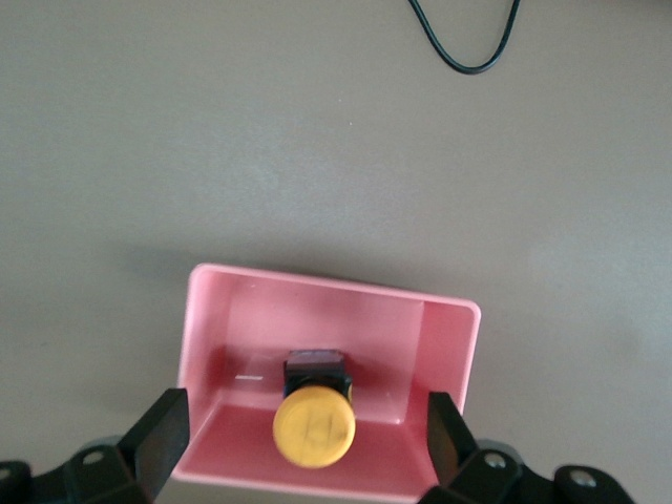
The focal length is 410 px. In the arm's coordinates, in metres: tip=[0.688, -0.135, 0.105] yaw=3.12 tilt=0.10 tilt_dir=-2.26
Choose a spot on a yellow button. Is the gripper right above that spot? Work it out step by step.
Yellow button: at (313, 424)
Spot straight below the gripper: (310, 338)
Error right in the picture ≈ 0.000 m
Error up in the picture ≈ -0.022 m
Picture right, in the arm's axes = (cos(yaw), sin(yaw)) = (cos(3.12), sin(3.12)) = (-1.000, 0.022)
Picture up, in the arm's axes = (-sin(yaw), cos(yaw)) = (-0.022, -1.000)
Move = error right · picture right + error up · picture up = 0.000 · (-1.000, 0.022) + (-0.022) · (-0.022, -1.000) = (0.000, 0.022) m
New position = tip + move = (0.688, -0.135) + (0.000, 0.022) = (0.688, -0.113) m
Length of the move = √(0.000² + 0.022²) = 0.022 m
Lined up (within 0.02 m)? 0.022 ≥ 0.02, so no
